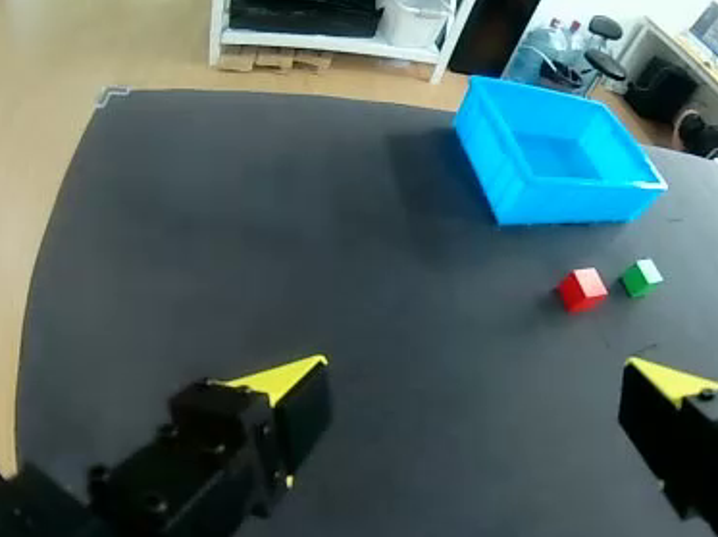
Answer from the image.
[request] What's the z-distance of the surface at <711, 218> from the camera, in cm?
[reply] Depth: 48.9 centimetres.
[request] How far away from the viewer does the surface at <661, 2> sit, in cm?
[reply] Somewhere near 172.1 centimetres.
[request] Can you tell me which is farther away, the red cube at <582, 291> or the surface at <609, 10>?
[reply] The surface at <609, 10>, I'd say.
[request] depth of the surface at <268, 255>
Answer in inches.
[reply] About 12.4 inches.
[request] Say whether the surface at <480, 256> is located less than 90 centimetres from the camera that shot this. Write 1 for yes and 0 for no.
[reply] 1
